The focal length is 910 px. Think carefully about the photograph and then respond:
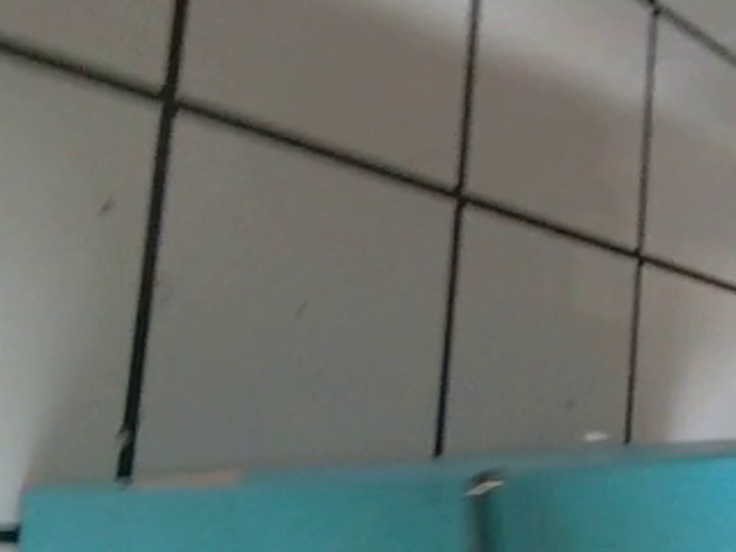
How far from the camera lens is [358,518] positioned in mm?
104

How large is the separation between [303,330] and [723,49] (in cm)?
25.8

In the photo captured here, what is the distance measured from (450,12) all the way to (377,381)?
11.5cm

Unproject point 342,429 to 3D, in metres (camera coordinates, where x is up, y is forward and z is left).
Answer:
(-0.042, 0.244, 0.007)

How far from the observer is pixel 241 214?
0.227m

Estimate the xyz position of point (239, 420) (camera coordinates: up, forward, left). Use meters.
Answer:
(-0.036, 0.223, 0.032)

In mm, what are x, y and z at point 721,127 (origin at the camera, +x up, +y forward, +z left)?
(64, 391, -152)

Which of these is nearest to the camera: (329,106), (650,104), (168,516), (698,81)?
(168,516)

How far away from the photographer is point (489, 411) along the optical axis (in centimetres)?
28.4

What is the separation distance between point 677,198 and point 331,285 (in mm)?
182

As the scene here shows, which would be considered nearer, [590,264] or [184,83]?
[184,83]

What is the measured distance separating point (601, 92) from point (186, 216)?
180 millimetres

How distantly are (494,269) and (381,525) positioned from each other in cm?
19.3

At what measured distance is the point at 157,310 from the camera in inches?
8.26

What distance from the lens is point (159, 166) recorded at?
213 mm

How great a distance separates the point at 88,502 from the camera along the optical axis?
0.162 metres

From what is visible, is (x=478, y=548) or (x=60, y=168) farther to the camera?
(x=60, y=168)

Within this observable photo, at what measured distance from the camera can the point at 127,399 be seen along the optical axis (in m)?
0.204

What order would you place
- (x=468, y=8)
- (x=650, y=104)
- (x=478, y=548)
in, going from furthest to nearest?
(x=650, y=104), (x=468, y=8), (x=478, y=548)

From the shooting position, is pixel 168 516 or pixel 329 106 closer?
pixel 168 516

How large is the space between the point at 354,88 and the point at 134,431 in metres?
0.111

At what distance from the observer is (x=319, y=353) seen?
240 millimetres

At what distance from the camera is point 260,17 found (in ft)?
0.767
